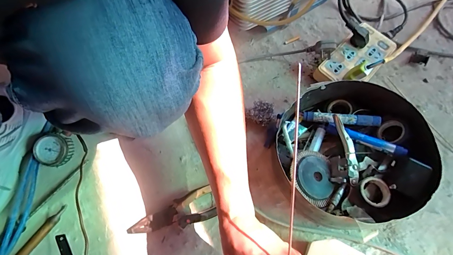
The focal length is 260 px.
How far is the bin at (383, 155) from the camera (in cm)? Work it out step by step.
Endpoints: (276, 152), (439, 152)
Actual size ≈ 28.4 cm
Size in the image = 439 − 276 = 163 px
Distance from the camera = focal length × actual size ÷ size in the image = 260 × 28.4 ÷ 163 = 45.3 cm
